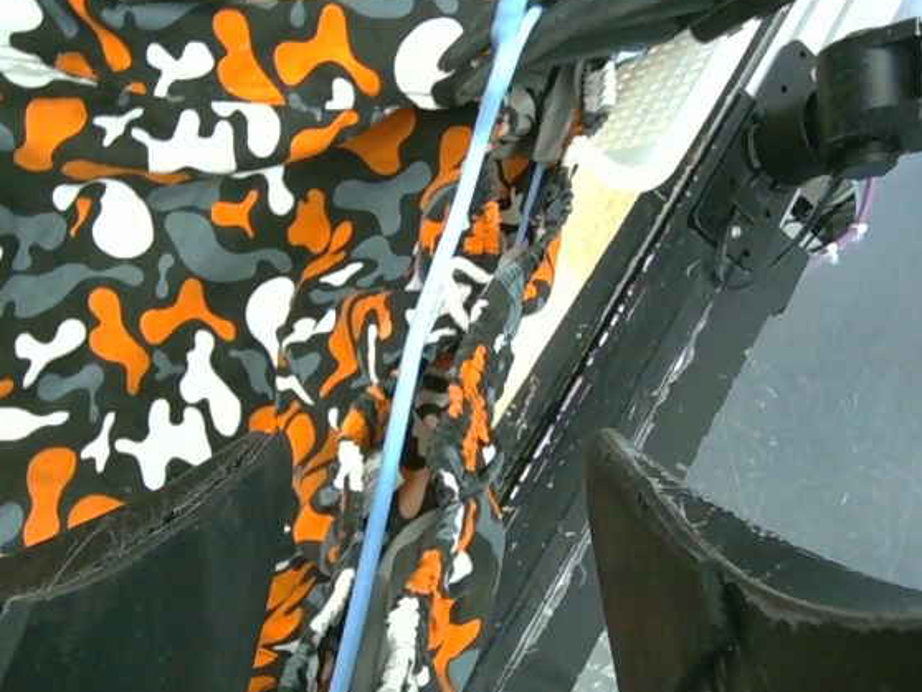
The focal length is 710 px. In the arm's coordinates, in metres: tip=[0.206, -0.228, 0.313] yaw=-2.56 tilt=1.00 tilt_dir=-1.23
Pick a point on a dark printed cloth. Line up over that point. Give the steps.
Dark printed cloth: pixel (104, 192)
Spot straight below the gripper: (284, 428)
Gap right in the picture ≈ -0.099 m
Gap up in the picture ≈ 0.120 m
Picture right, in the arm's axes = (cos(yaw), sin(yaw)) = (cos(-2.56), sin(-2.56)) = (-0.836, -0.549)
Picture up, in the arm's axes = (-sin(yaw), cos(yaw)) = (0.549, -0.836)
Move = gap right × picture right + gap up × picture up = -0.099 × (-0.836, -0.549) + 0.120 × (0.549, -0.836) = (0.149, -0.046) m
New position = tip + move = (0.206, -0.228) + (0.149, -0.046) = (0.355, -0.274) m
Distance to move = √(0.149² + (-0.046)²) = 0.156 m
Lined up before moving (within 0.02 m)? 0.156 ≥ 0.02, so no
